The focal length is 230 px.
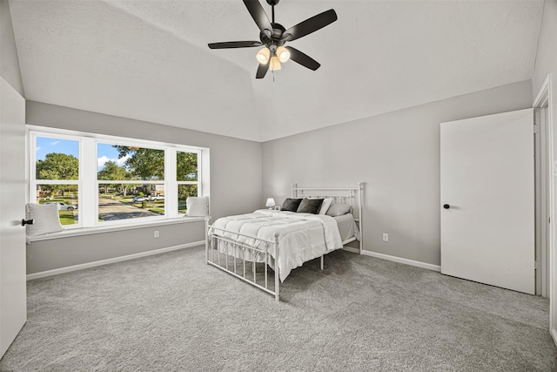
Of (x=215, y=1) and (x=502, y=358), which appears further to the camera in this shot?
(x=215, y=1)

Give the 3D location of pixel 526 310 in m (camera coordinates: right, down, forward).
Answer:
(2.51, 1.26, 2.32)

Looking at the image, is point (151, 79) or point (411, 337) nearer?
point (411, 337)

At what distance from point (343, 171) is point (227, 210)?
280 centimetres

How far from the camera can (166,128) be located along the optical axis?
4484 mm

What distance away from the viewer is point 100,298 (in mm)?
2623

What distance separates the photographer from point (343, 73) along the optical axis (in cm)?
354

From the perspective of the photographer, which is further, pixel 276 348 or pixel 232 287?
pixel 232 287

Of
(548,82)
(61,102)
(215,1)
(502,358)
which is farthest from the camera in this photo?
(61,102)

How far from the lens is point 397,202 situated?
12.5 ft

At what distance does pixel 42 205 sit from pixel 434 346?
4927mm

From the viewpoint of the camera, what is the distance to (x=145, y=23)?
289cm

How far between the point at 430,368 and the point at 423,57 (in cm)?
332

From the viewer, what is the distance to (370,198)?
4.12 m

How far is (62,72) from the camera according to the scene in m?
3.04

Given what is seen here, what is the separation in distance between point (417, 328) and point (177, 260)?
3514mm

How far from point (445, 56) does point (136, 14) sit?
3.83 m

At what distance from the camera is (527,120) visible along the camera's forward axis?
2.66 meters

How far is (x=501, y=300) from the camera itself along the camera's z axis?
8.22ft

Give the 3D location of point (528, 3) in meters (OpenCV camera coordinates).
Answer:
(2.43, -1.78, 2.23)

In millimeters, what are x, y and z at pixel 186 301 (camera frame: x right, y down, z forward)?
(-1019, 1284, 2545)

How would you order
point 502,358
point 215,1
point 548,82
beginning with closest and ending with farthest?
1. point 502,358
2. point 548,82
3. point 215,1

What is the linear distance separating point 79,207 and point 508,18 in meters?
6.18
